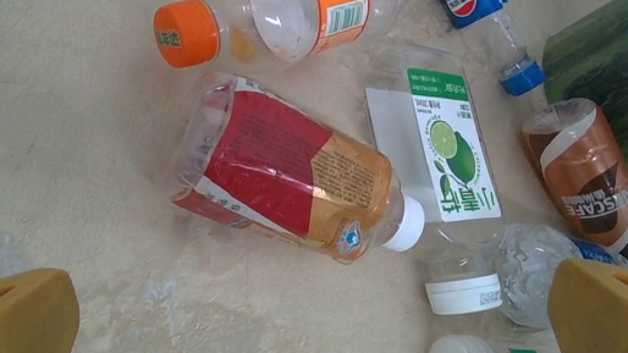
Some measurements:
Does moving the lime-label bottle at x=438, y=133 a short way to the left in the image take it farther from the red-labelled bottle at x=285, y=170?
No

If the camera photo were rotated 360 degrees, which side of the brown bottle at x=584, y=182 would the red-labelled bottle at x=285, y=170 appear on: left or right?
Left

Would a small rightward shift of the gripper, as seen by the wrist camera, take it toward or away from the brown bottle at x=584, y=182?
Toward

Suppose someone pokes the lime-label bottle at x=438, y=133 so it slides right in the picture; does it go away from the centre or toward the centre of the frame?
Away from the centre

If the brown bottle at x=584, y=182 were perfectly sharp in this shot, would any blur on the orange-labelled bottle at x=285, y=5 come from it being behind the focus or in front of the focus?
In front of the focus

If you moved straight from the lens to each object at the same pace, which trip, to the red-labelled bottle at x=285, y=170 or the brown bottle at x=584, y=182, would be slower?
The brown bottle

